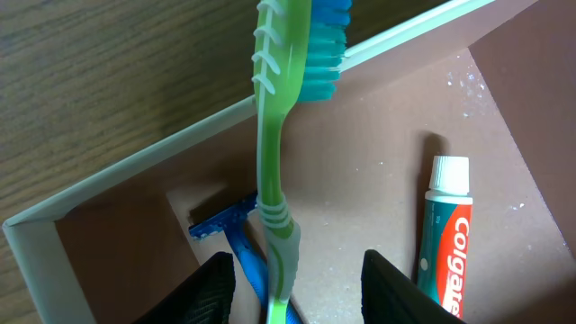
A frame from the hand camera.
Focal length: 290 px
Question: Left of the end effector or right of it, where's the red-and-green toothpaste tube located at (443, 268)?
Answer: right

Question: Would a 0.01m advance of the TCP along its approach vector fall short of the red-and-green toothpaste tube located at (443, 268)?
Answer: yes

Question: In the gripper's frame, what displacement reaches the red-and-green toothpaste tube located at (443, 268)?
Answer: 0.073m to the right / 0.033m down / 0.031m forward

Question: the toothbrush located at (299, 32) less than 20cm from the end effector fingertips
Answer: yes

